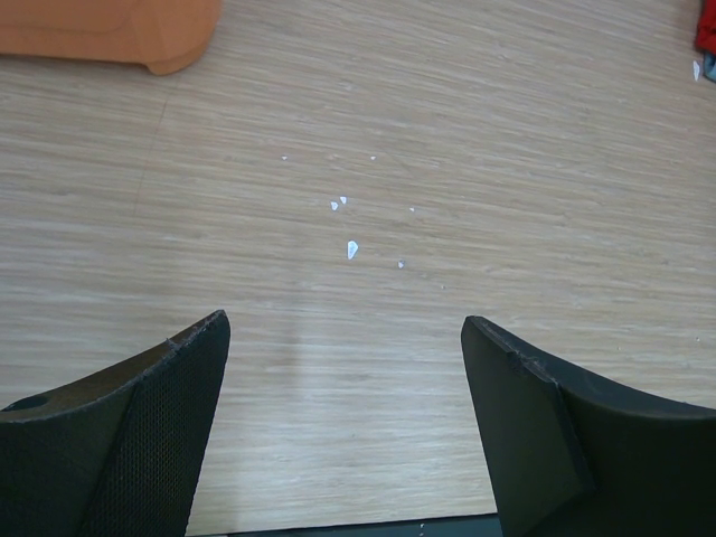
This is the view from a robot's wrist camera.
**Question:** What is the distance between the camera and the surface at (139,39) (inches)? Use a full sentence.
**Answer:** The surface at (139,39) lies at roughly 12 inches from the camera.

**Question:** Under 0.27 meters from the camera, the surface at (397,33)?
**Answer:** No.

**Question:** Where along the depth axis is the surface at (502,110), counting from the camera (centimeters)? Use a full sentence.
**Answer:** The distance between the lens and the surface at (502,110) is 46 centimeters.

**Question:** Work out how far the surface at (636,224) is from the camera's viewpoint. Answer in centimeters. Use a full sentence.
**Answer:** The camera is separated from the surface at (636,224) by 48 centimeters.

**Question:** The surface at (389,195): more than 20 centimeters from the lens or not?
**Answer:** Yes.

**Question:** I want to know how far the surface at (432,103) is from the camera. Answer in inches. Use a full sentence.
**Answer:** From where the picture was taken, the surface at (432,103) is about 17 inches away.

